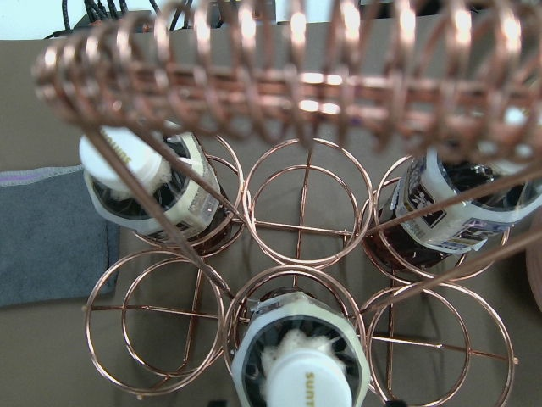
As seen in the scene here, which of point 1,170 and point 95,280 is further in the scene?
point 1,170

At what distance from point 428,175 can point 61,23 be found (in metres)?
0.568

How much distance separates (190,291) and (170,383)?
79 mm

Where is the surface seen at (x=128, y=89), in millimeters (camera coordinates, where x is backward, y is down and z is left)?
(-60, -17, 22)

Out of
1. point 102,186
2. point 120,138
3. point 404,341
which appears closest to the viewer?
point 120,138

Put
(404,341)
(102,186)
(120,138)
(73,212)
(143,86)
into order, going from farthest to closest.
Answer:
1. (73,212)
2. (404,341)
3. (102,186)
4. (120,138)
5. (143,86)

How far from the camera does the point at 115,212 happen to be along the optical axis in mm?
190

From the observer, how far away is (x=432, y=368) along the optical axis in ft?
1.099

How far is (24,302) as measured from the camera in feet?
1.142

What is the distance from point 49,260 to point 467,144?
37.8 cm

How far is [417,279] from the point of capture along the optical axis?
0.352m

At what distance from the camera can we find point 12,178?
1.226 feet

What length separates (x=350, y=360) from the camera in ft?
0.557

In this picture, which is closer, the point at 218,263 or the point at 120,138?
the point at 120,138

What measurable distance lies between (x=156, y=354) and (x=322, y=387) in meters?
0.250

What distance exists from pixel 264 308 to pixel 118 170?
13.7cm

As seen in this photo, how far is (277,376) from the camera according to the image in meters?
0.139

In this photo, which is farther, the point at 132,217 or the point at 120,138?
the point at 132,217

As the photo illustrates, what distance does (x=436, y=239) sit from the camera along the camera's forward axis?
23.2 centimetres

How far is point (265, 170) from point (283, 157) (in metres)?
0.022

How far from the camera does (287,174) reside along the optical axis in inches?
14.97

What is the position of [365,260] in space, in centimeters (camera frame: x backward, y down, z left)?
(-35.7, 5.3, -8.5)

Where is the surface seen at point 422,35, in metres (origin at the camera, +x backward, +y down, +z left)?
(-0.412, -0.176, -0.158)
